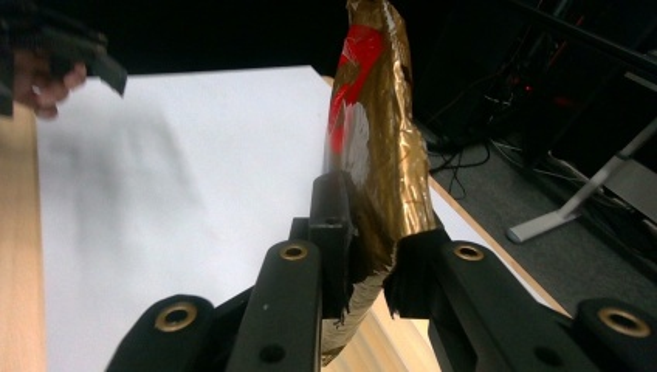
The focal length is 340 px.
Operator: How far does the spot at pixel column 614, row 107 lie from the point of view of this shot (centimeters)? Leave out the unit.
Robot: 157.1
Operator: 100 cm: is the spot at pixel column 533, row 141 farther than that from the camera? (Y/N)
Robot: Y
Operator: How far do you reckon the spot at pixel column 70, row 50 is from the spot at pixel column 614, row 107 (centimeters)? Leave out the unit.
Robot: 203.9
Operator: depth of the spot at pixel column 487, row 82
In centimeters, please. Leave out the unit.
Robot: 152.0
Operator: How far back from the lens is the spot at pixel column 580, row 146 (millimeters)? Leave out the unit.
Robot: 1777
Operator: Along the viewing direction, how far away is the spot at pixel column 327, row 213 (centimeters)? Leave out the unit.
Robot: 8.5
